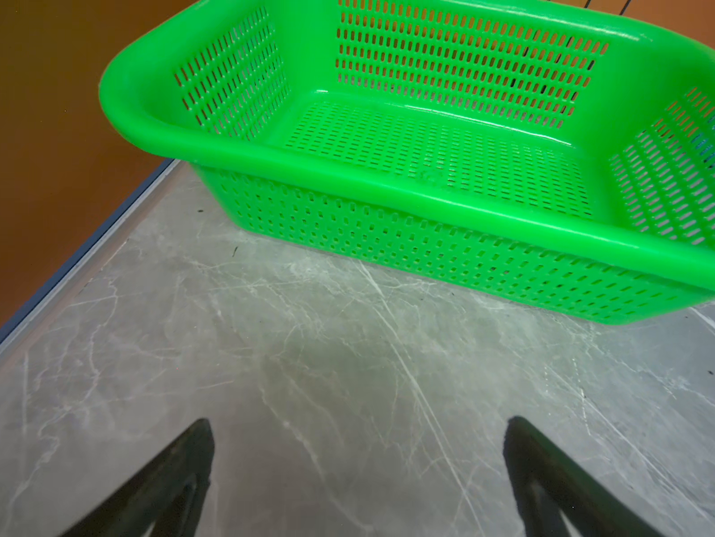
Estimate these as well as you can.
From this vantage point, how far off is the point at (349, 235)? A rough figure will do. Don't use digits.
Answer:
Eighteen centimetres
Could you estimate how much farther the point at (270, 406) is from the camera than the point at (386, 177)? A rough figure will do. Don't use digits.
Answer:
Five centimetres
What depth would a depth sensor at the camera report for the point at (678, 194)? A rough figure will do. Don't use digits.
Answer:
Twenty centimetres
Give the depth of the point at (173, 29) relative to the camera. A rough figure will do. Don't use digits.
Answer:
Eighteen centimetres
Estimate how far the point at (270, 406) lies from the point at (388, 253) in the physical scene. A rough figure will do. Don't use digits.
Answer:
Ten centimetres
